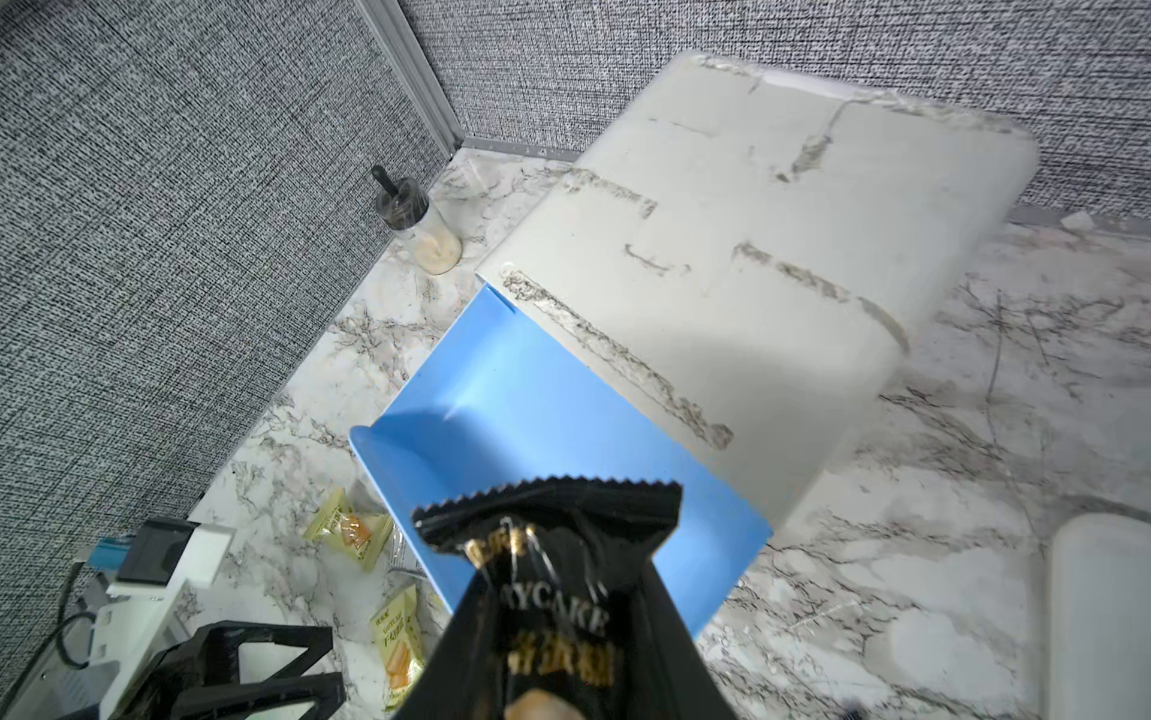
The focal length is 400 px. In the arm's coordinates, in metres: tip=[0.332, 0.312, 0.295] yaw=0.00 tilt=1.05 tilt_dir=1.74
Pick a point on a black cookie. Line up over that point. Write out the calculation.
Black cookie: pixel (547, 529)
Going straight down, the gripper lands at: (562, 579)
Gap right in the image ≈ 0.004 m
Gap up in the image ≈ 0.006 m
Image right, in the arm's axes = (cos(yaw), sin(yaw)) = (cos(0.00), sin(0.00)) = (1.000, 0.000)
Image up, in the arm's axes = (-sin(yaw), cos(yaw)) = (0.000, 1.000)
Move = gap right × image right + gap up × image up = 0.004 × (1.000, 0.000) + 0.006 × (0.000, 1.000) = (0.004, 0.006) m
Goal = tip + move = (0.332, 0.312) + (0.004, 0.006) = (0.336, 0.318) m
Distance to move = √(0.004² + 0.006²) = 0.007 m
Lined up before the move (within 0.02 m)? 0.007 < 0.02, so yes
